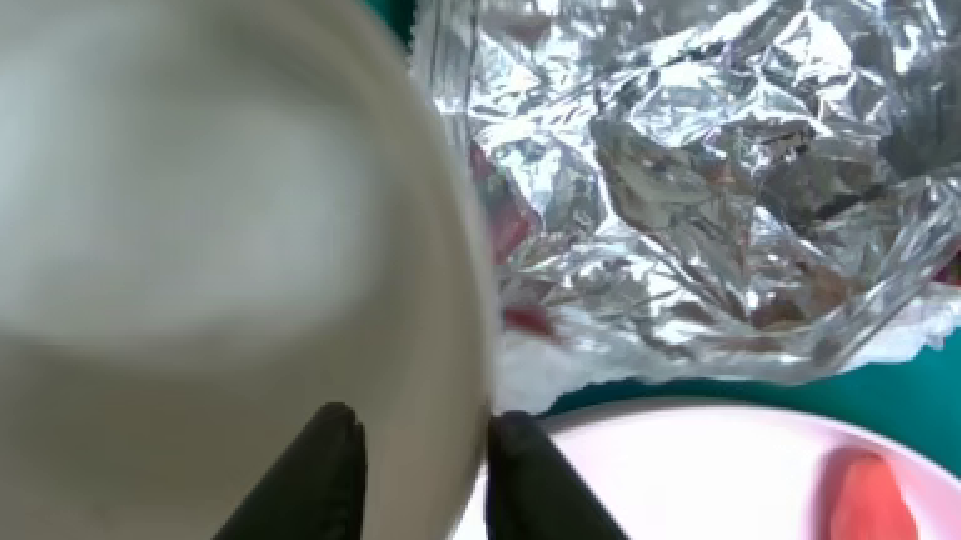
Determine if the end effector, advanced 3.8 cm along its pointing direction, would still be short of the white bowl seen at (51, 218). -> yep
Determine if the end effector, advanced 3 cm along its pointing direction, would still be short of the carrot. -> yep
Determine if the end effector, advanced 3 cm along its pointing direction, would still be short of the wrapper seen at (767, 76). -> yep
Which direction and how far sideways to align the fingertips with the wrapper seen at (767, 76)? Reply in plain English. -> The left/right gap between the gripper fingers and the wrapper seen at (767, 76) measures 5.2 cm right.
Compared with the jaws, is the carrot on the left or the right? Reply in plain English. -> In the photo, the carrot is found to the right of the gripper.
The gripper needs to line up with the white bowl seen at (51, 218); what side-to-side move does that take? Reply in plain English. -> Centering the tool tip on the white bowl seen at (51, 218) calls for a sideways translation of 6.6 cm left.
What is the vertical displacement of the wrapper seen at (767, 76) from the gripper axis in the end effector's frame? Reply in plain English. -> The up/down move of the end effector in its own frame that lines it up with the wrapper seen at (767, 76) is 2.9 cm up.
